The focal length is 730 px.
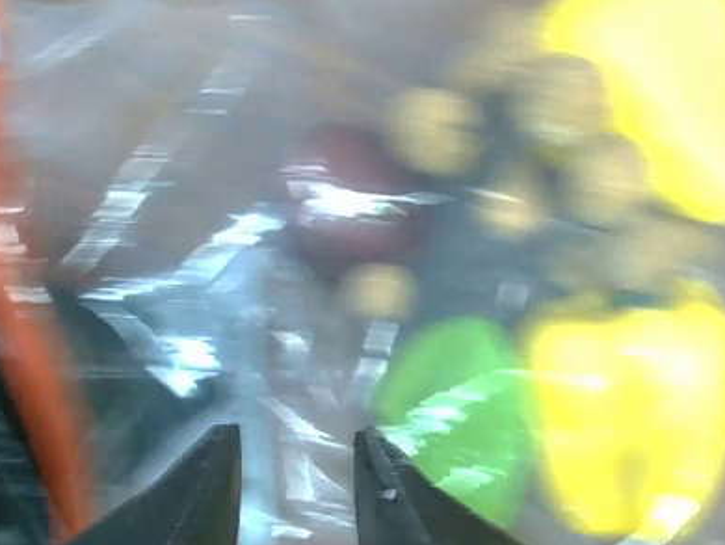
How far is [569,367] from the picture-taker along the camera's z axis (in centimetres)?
30.1

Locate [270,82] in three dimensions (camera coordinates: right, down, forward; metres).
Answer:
(-0.038, -0.076, 0.304)

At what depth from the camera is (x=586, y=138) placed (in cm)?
30.3

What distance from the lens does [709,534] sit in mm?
308

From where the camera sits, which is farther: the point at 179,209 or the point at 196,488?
the point at 179,209

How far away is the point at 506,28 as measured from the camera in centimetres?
30.2

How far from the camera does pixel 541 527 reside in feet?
1.011

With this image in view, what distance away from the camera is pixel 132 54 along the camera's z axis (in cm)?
30.4

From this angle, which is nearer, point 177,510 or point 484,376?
point 177,510

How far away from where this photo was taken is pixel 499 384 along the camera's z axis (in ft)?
1.000

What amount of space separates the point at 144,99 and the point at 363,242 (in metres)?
0.108

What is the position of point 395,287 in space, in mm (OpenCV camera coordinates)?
(13, 7, 306)

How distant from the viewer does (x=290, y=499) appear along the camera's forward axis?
1.016 ft

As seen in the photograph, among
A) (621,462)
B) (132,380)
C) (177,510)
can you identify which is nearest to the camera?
(177,510)

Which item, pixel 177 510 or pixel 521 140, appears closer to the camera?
pixel 177 510

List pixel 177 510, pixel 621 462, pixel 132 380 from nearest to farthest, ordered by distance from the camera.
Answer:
pixel 177 510, pixel 132 380, pixel 621 462

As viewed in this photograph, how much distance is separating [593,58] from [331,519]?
0.215m

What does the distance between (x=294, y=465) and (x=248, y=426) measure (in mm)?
26

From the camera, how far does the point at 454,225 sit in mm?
305

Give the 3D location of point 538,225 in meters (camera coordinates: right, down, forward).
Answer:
(0.070, -0.018, 0.304)

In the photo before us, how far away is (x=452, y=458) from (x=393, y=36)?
173 mm

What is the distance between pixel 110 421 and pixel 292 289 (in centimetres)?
10.5

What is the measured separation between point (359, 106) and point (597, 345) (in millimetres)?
136
